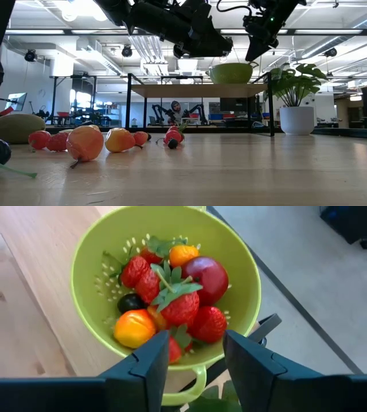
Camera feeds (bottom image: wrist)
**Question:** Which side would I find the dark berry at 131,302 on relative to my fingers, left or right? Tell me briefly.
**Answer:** For alignment with the dark berry at 131,302, the direction of travel is left.

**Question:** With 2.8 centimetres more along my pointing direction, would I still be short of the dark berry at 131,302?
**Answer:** Yes.

